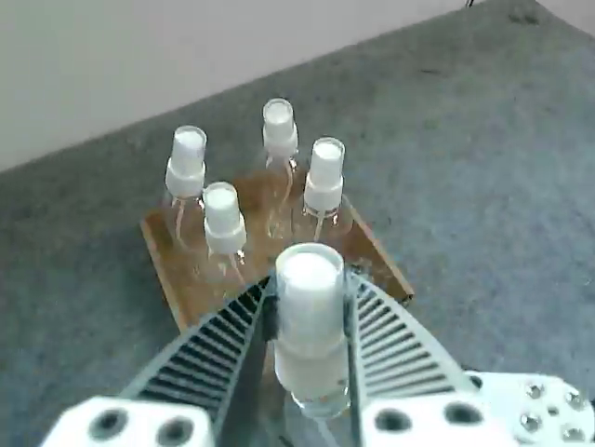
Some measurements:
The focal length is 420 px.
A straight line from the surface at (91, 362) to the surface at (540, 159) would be 17.7 inches long.
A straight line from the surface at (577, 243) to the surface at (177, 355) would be 15.3 inches long.
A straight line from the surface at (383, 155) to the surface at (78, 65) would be 11.9 inches long.
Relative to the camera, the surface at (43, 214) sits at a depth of 15.0 inches.
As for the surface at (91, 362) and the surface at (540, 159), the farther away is the surface at (540, 159).
